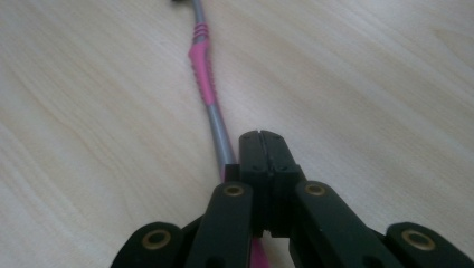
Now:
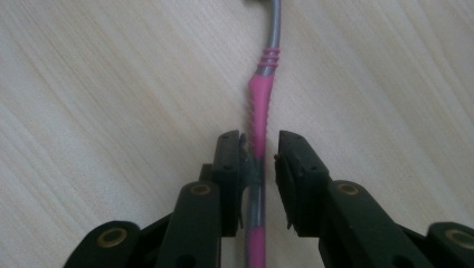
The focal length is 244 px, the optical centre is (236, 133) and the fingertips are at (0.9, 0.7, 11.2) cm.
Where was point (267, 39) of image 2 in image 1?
[195, 20]
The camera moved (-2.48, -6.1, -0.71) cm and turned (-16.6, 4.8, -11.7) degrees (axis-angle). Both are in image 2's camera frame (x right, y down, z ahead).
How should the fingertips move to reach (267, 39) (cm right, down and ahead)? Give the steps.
Same point in image 1: (195, 20)
Lens distortion: small
With the camera's turn undone = (195, 20) rotated by (16.6, -4.8, 11.7) degrees = (200, -96)
Parallax in y = -96 - 39 = -135 px
Pixels from centre = -96 - 133 = -229 px
Depth = (focal length * move down - pixels from centre * move ahead) / parallax = (244 * (-6.1) - (-229) * (-0.71)) / (-135) = (-1488.4 - 162.59) / (-135) = -1650.99 / (-135) = 12.2 cm
Right of the camera = (x - centre x) * depth / focal length = (267 - 236) * 12.2 / 244 = 1.6 cm
Down from the camera = (y - centre y) * depth / focal length = (39 - 133) * 12.2 / 244 = -4.7 cm
From the fingertips = (right, down, depth) - fingertips = (1.6, -4.7, 12.2) - (0.9, 0.7, 11.2) = (0.7, -5.4, 1.0) cm
Between the fingers? no
